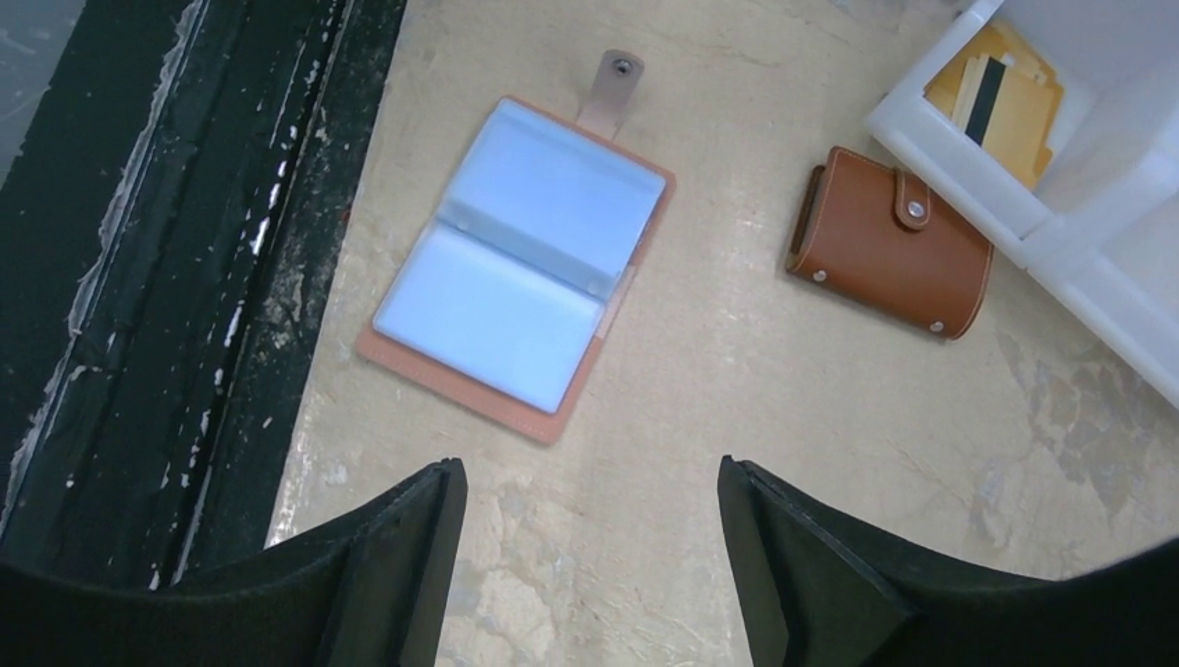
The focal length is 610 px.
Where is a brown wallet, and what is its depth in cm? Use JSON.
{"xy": [886, 246], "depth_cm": 32.4}
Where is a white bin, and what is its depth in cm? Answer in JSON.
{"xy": [1086, 229], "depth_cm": 30.6}
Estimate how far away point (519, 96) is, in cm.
33.0
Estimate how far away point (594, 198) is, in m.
0.309
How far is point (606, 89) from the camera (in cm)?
32.0
